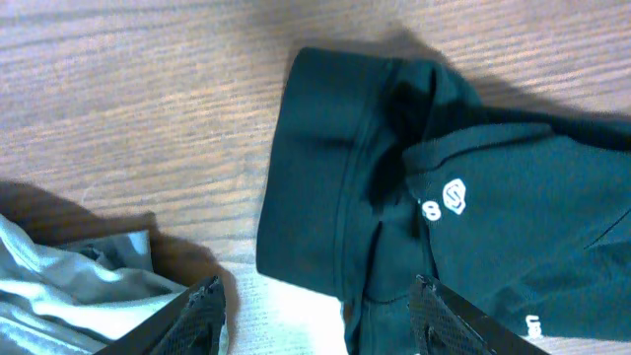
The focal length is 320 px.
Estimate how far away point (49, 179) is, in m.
0.249
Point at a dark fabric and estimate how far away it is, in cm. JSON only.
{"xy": [390, 134], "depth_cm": 22.6}
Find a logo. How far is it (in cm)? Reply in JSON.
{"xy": [455, 190], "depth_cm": 19.0}
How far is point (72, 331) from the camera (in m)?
0.197
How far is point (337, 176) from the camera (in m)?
0.229
